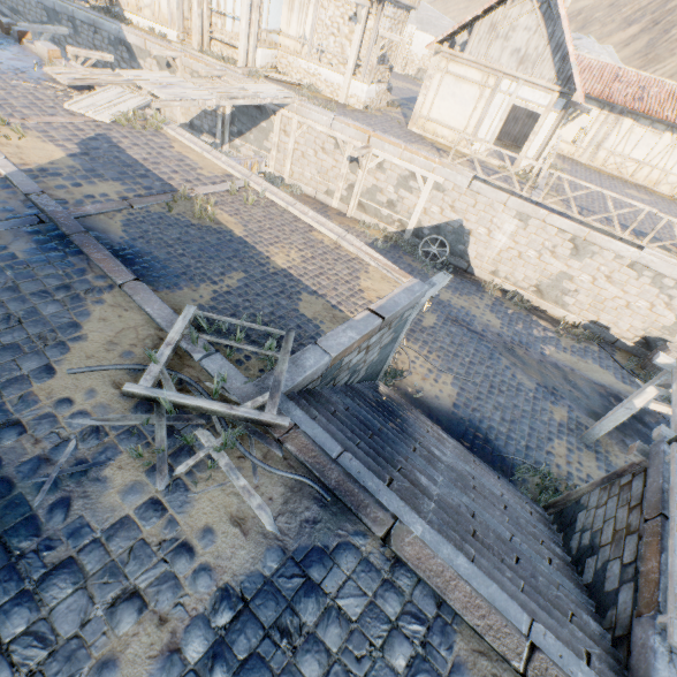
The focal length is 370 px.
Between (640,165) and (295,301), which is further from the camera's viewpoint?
(640,165)

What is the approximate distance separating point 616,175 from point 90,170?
26.1 meters

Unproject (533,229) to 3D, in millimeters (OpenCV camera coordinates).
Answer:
(7065, -3970, 13592)

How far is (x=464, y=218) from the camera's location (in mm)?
14477

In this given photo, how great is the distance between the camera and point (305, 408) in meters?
4.66

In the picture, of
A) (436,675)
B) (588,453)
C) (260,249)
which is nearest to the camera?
(436,675)

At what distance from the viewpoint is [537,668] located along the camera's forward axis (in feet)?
10.3

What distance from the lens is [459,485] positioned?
575 cm

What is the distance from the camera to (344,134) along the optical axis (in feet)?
48.6

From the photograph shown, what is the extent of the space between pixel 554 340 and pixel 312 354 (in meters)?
11.5

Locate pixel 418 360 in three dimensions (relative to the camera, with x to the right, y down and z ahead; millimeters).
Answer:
(2283, 632, 10679)

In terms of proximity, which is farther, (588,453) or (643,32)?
(643,32)

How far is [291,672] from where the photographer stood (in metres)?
2.74

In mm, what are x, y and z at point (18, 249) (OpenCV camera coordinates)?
(-4552, -1276, 5086)

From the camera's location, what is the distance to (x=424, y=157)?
1400 cm

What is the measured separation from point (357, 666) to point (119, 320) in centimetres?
443

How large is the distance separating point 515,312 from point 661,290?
4.48 m

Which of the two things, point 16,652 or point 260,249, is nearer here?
point 16,652

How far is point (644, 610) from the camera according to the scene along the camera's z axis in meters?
3.96

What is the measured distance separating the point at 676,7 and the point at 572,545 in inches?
3044

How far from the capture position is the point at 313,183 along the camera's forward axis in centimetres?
1670

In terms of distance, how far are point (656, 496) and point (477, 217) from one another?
11.5 metres

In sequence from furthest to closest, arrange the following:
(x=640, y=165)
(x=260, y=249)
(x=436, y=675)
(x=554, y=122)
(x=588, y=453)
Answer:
(x=640, y=165), (x=554, y=122), (x=588, y=453), (x=260, y=249), (x=436, y=675)
